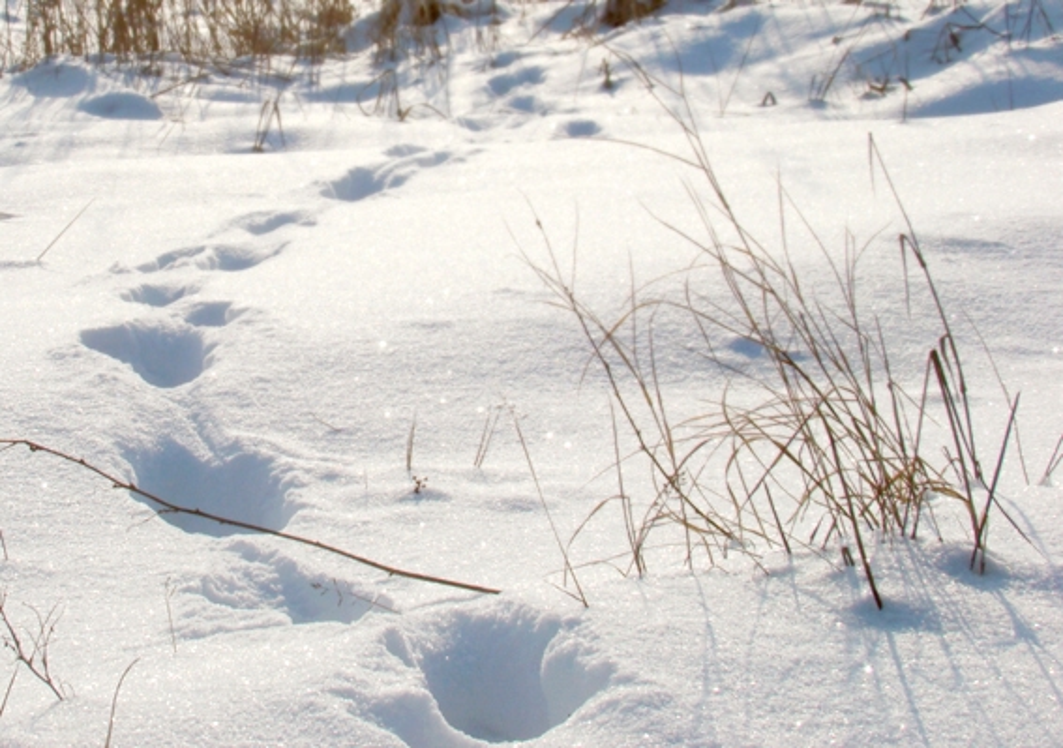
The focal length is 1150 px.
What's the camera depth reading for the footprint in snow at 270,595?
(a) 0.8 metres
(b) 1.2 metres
b
